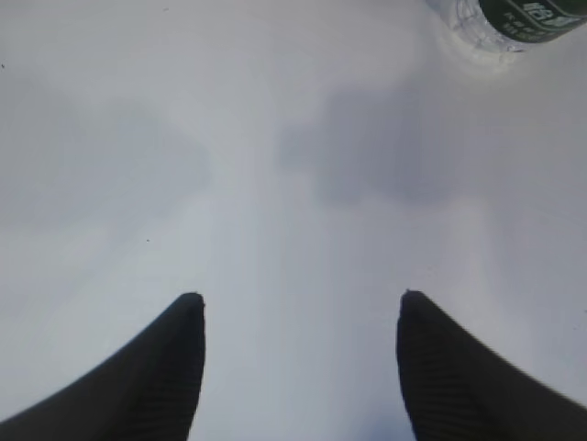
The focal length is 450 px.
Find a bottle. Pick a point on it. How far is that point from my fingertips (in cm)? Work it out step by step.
Where the fingertips would meet: pixel (302, 324), depth ~ 12.0 cm
Bottle: pixel (493, 25), depth ~ 22.8 cm
Ahead = object depth - fingertip depth = 22.8 - 12.0 = 10.8 cm
Right of the fingertips ~ 9.8 cm
Down from the fingertips ~ -12.2 cm
Straight-line distance = sqrt(ahead**2 + right**2 + down**2) = sqrt(10.8**2 + 9.8**2 + (-12.2)**2) = 19.0 cm
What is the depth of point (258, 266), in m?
0.254
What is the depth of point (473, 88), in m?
0.258
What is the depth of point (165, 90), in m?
0.245
